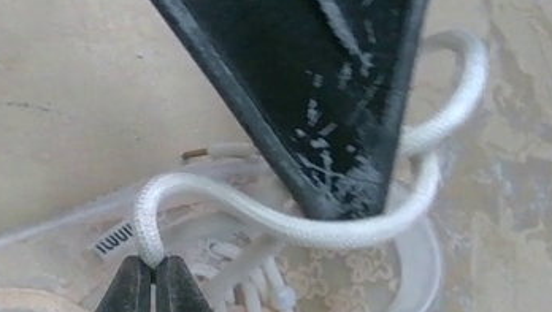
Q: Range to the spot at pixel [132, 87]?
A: That's 30.1 cm.
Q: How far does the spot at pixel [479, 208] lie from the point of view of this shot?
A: That's 35.8 cm.
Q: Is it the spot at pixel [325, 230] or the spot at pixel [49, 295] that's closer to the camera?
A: That would be the spot at pixel [325, 230].
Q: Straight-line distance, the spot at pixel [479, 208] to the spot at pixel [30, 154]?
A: About 21.8 cm, straight-line.
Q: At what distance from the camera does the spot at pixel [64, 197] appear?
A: Its depth is about 27.7 cm.
